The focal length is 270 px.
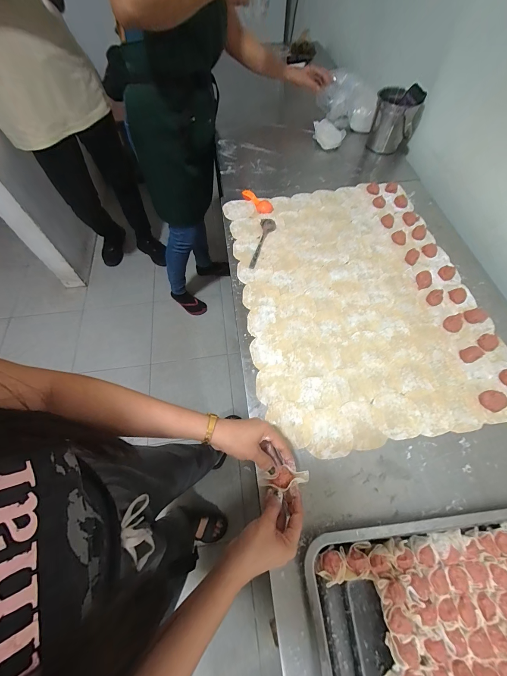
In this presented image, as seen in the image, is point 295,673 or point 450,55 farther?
point 450,55

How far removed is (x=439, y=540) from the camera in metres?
0.380

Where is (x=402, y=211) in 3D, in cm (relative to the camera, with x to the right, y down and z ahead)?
(40.2, -34.1, 73.0)

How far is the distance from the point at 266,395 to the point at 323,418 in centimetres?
10.9

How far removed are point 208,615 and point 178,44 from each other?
1.137 m

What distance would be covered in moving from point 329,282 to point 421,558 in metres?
0.503

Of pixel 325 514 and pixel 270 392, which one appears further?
pixel 270 392

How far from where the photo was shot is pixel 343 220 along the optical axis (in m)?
0.723

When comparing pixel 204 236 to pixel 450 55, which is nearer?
pixel 450 55

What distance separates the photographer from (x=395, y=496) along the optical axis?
0.429 m

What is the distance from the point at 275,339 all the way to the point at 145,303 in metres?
1.255

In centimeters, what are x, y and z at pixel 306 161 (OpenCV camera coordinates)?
(16.6, -55.4, 85.4)

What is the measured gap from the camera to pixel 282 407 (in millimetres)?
494

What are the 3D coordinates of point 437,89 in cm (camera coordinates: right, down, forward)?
(48.0, -64.9, 70.8)

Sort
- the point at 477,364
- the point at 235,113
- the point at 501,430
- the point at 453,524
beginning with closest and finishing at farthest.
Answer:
the point at 453,524
the point at 501,430
the point at 477,364
the point at 235,113

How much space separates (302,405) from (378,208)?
1.952 ft

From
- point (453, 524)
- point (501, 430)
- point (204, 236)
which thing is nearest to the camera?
point (453, 524)

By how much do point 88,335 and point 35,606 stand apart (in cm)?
157.0

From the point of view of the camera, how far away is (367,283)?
629 mm

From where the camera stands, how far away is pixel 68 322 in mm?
1531

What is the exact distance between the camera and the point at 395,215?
28.49 inches

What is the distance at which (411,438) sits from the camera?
0.466 metres

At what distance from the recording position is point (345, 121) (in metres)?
0.949
